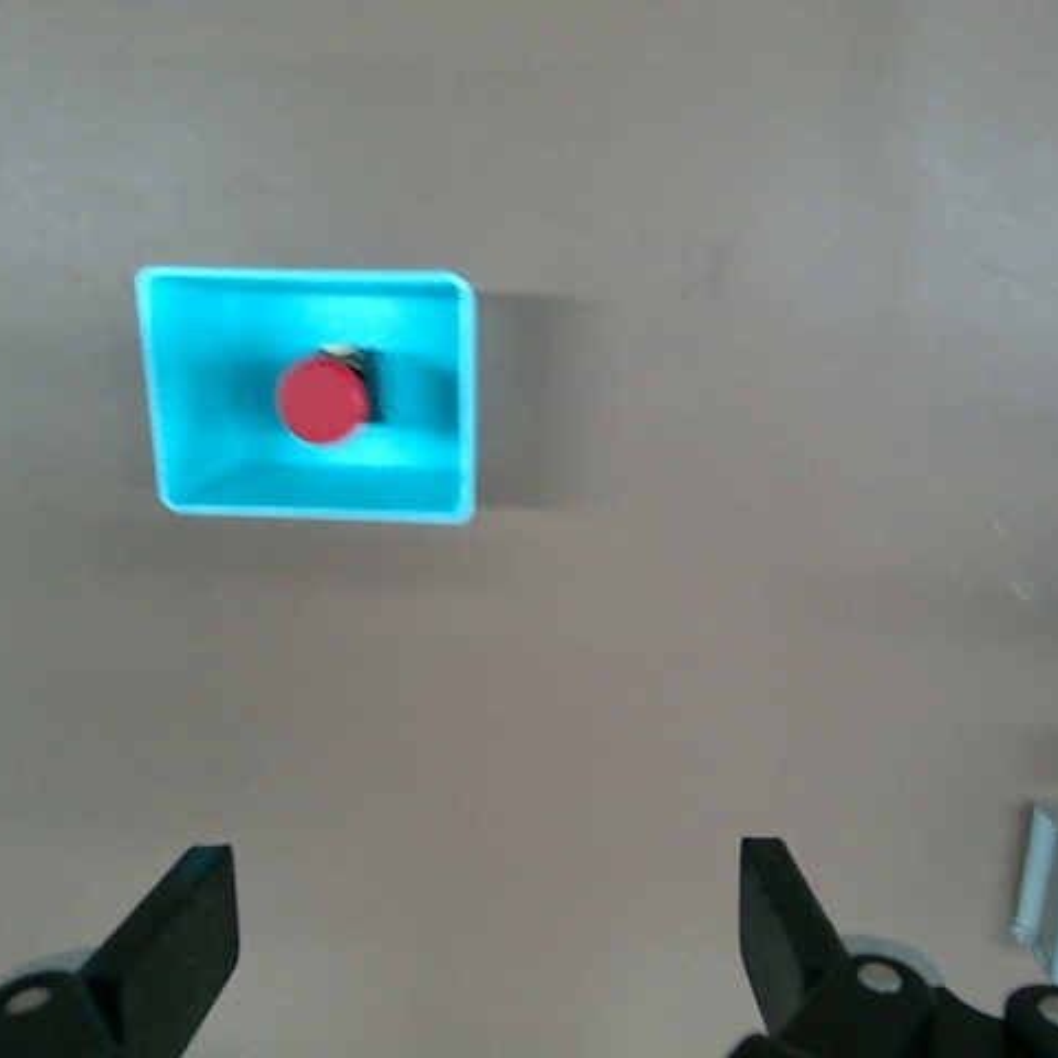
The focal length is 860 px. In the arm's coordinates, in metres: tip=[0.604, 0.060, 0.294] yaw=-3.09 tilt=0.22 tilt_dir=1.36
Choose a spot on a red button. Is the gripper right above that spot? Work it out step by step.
Red button: at (322, 397)
Where the gripper would land: (559, 488)
Error right in the picture ≈ -0.097 m
Error up in the picture ≈ 0.060 m
Picture right, in the arm's axes = (cos(yaw), sin(yaw)) = (cos(-3.09), sin(-3.09)) = (-0.999, -0.052)
Picture up, in the arm's axes = (-sin(yaw), cos(yaw)) = (0.052, -0.999)
Move = error right × picture right + error up × picture up = -0.097 × (-0.999, -0.052) + 0.060 × (0.052, -0.999) = (0.100, -0.055) m
Target = tip + move = (0.604, 0.060) + (0.100, -0.055) = (0.704, 0.005) m
Length of the move = √(0.100² + (-0.055)²) = 0.114 m
Lined up (within 0.02 m)? 0.114 ≥ 0.02, so no
